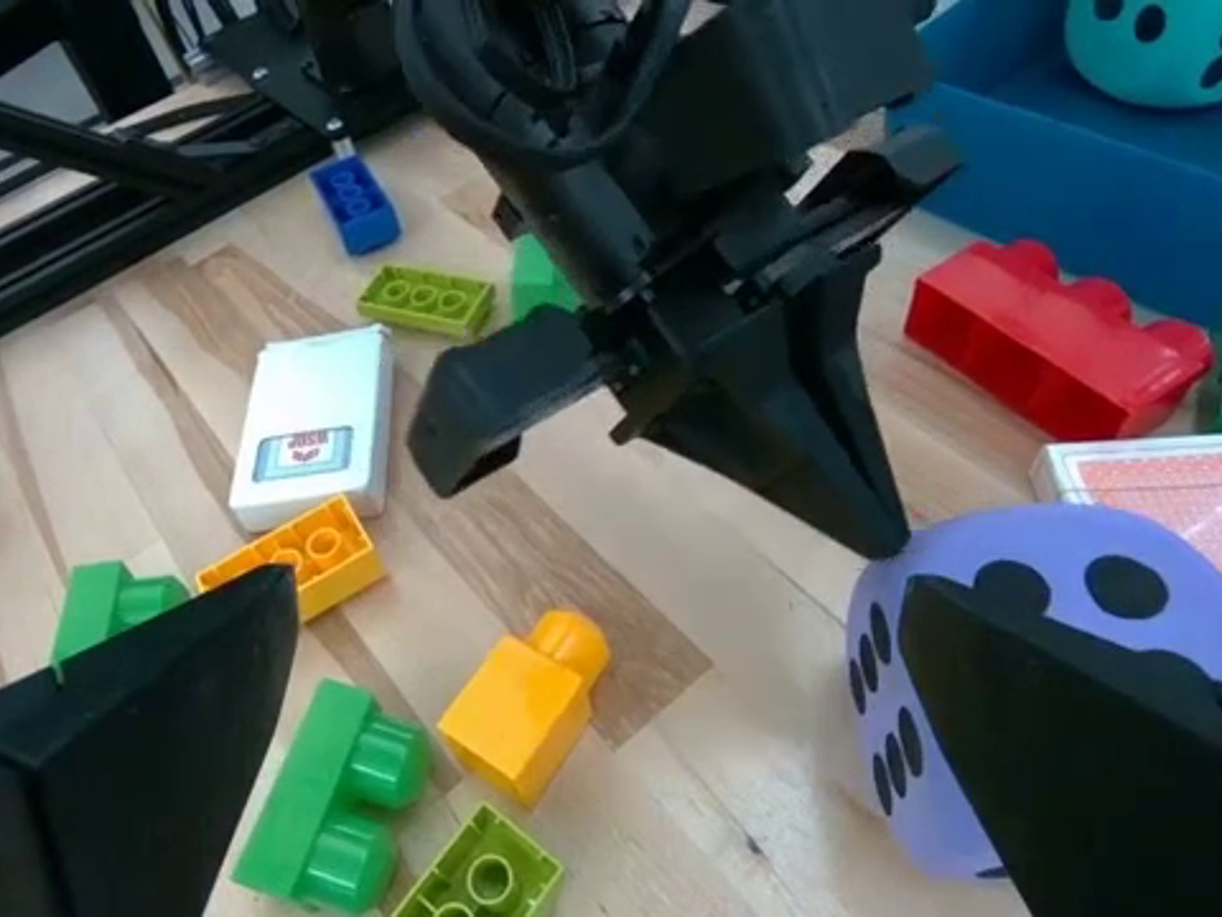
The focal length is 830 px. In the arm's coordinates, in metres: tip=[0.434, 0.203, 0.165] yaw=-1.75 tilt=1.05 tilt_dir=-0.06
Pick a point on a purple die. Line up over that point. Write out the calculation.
Purple die: pixel (1070, 561)
Where the gripper would land: (678, 893)
Gap right in the picture ≈ 0.108 m
Gap up in the picture ≈ 0.055 m
Picture right, in the arm's axes = (cos(yaw), sin(yaw)) = (cos(-1.75), sin(-1.75)) = (-0.178, -0.984)
Picture up, in the arm's axes = (-sin(yaw), cos(yaw)) = (0.984, -0.178)
Move = gap right × picture right + gap up × picture up = 0.108 × (-0.178, -0.984) + 0.055 × (0.984, -0.178) = (0.035, -0.116) m
Target = tip + move = (0.434, 0.203) + (0.035, -0.116) = (0.469, 0.087) m
Distance to move = √(0.035² + (-0.116)²) = 0.121 m
Already lined up (within 0.02 m)? 0.121 ≥ 0.02, so no
